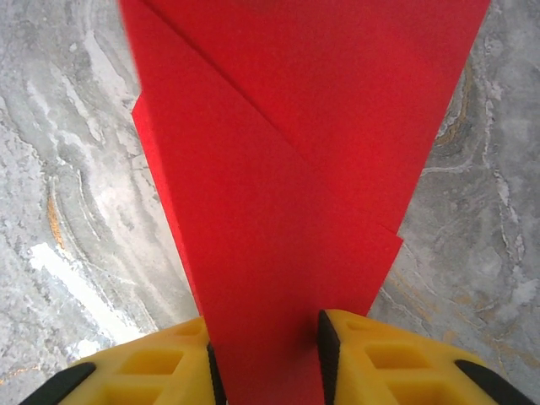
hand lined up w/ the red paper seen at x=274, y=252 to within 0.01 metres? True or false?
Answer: false
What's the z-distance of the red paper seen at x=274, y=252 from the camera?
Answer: about 0.091 metres
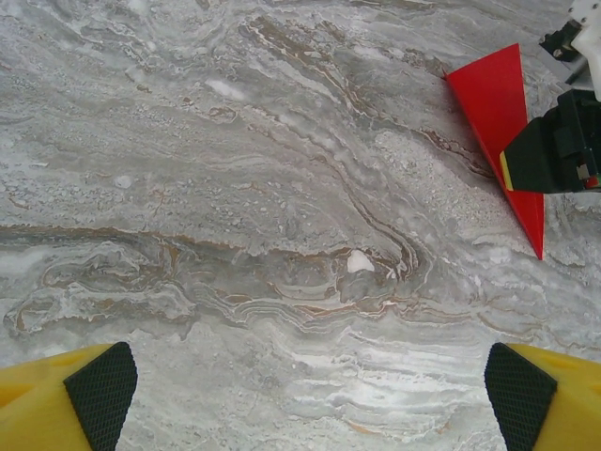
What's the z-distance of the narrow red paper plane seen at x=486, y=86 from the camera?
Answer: about 0.339 metres
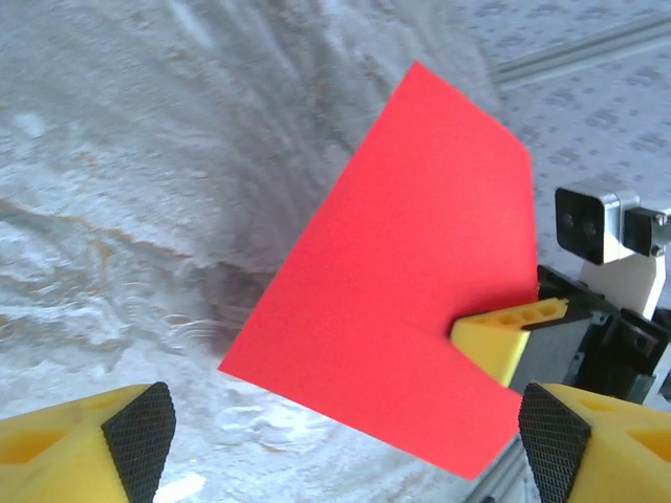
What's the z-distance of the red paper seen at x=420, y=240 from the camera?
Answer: about 0.210 metres
